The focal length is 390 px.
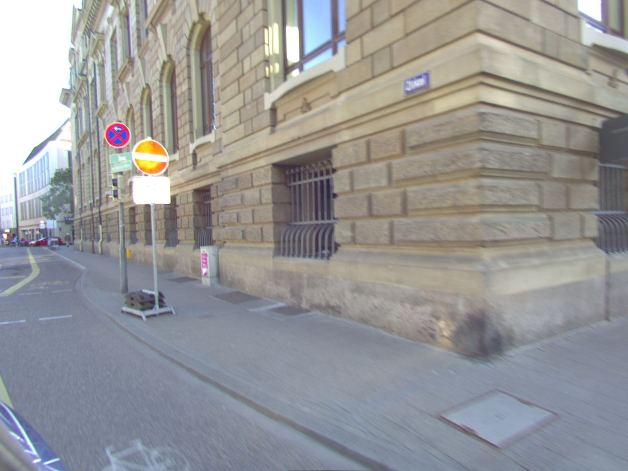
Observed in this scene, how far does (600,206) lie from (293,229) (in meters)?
5.04

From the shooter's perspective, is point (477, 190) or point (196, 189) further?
point (196, 189)

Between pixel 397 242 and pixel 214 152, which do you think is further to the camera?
pixel 214 152

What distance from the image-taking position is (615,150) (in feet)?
17.1

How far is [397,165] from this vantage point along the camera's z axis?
16.7 feet

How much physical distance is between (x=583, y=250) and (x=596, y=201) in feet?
2.47

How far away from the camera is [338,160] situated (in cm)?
611

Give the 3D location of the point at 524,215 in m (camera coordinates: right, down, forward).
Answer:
(2.49, -0.23, 4.54)

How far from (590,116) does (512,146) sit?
1956mm

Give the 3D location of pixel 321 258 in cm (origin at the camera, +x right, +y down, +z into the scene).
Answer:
(14, 41, 710)

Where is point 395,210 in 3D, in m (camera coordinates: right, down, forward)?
(1.09, -0.33, 5.19)

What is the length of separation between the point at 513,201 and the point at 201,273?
30.8 feet

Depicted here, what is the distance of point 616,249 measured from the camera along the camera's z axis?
5848 millimetres

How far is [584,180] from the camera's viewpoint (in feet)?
17.1

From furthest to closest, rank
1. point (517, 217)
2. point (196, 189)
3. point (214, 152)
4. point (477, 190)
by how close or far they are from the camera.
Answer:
point (196, 189)
point (214, 152)
point (517, 217)
point (477, 190)

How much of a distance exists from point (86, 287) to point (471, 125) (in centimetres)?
1163

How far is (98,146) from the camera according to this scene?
1085 inches

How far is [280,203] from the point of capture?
26.2 ft

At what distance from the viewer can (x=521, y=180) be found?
449 cm

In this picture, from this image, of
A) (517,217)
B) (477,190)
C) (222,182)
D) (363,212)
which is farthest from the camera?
(222,182)

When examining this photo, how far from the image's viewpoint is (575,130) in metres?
5.06

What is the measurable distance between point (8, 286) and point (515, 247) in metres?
14.8
